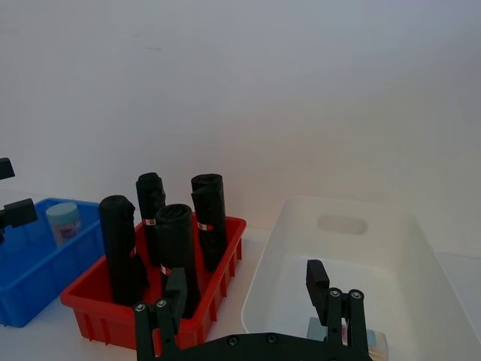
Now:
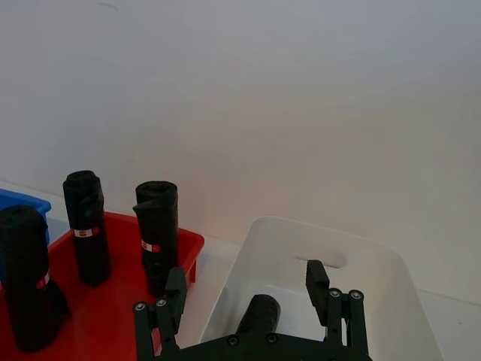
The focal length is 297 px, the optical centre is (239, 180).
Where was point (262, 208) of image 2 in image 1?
[290, 195]
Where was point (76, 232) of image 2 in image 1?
[147, 221]
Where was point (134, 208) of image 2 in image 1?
[192, 194]
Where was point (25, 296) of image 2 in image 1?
[122, 263]
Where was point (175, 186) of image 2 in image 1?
[220, 176]
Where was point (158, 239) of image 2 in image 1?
[211, 220]
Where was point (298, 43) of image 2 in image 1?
[304, 56]
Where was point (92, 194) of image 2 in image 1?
[157, 189]
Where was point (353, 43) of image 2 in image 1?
[347, 50]
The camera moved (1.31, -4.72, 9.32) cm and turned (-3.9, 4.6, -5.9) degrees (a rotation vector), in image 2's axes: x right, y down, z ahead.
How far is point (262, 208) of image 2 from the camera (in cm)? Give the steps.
Match in image 1: (290, 195)
Lens distortion: small
Corrected for the turn = (290, 195) rotated by (3.9, -4.6, 5.9) degrees = (265, 179)
Parallax in y = 179 - 208 = -29 px
Pixels from centre = 179 - 180 = -1 px
Depth = (focal length * move down - pixels from centre * move ahead) / parallax = (297 * (-4.72) - (-1) * 9.32) / (-29) = (-1401.84 - (-9.32)) / (-29) = -1392.52 / (-29) = 48.0 cm
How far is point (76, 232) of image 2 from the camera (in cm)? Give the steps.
Match in image 1: (147, 221)
Lens distortion: small
Corrected for the turn = (147, 221) rotated by (3.9, -4.6, 5.9) degrees = (118, 190)
Parallax in x = 118 - 76 = 42 px
Pixels from centre = 118 - 239 = -121 px
Depth = (focal length * move right - pixels from centre * move ahead) / parallax = (297 * 1.31 - (-121) * 9.32) / 42 = (389.07 - (-1127.72)) / 42 = 1516.79 / 42 = 36.1 cm
